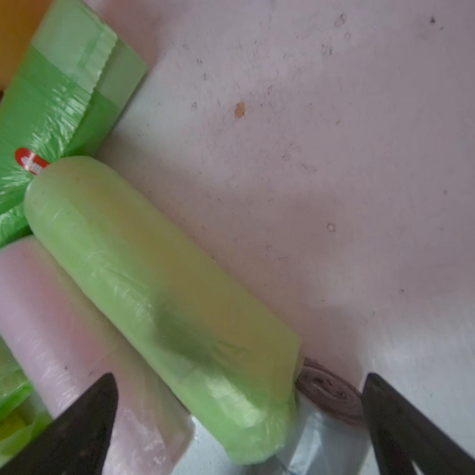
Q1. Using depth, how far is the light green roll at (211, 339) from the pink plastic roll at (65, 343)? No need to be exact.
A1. 7 cm

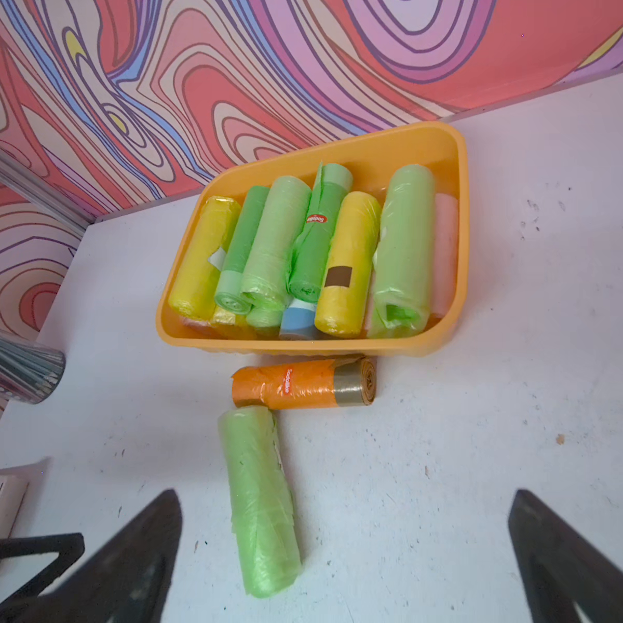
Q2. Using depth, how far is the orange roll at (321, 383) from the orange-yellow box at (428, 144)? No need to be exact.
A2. 28 cm

